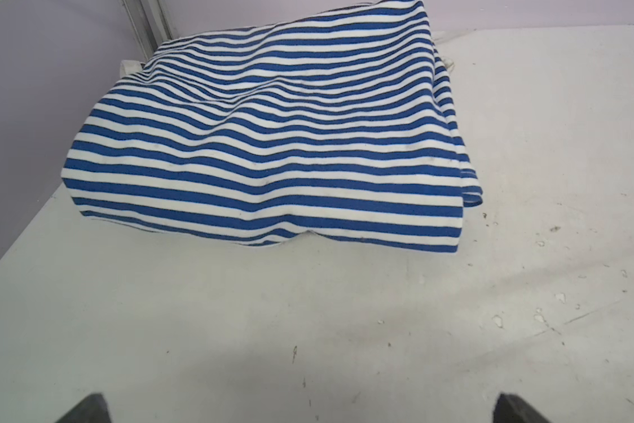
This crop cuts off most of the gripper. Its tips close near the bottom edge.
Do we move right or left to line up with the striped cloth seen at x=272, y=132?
Left
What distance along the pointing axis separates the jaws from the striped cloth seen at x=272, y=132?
143 mm
